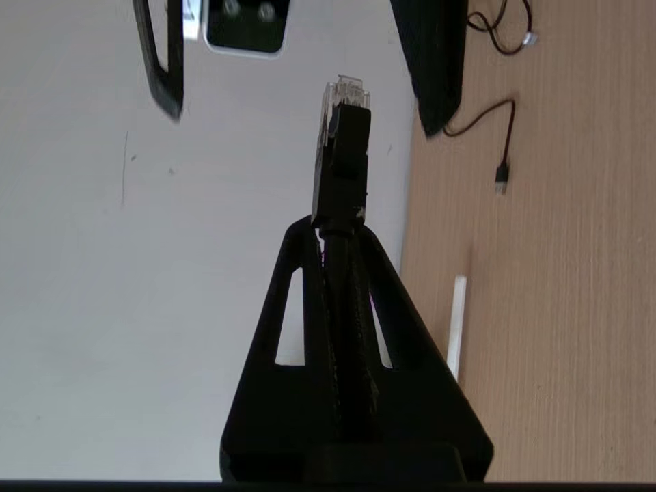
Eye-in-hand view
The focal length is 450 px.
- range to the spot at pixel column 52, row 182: 49 cm
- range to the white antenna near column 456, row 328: 46 cm
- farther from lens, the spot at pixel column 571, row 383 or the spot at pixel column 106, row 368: the spot at pixel column 106, row 368
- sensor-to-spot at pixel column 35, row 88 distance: 49 cm
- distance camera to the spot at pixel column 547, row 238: 40 cm
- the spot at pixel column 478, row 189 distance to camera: 49 cm
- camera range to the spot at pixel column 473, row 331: 46 cm
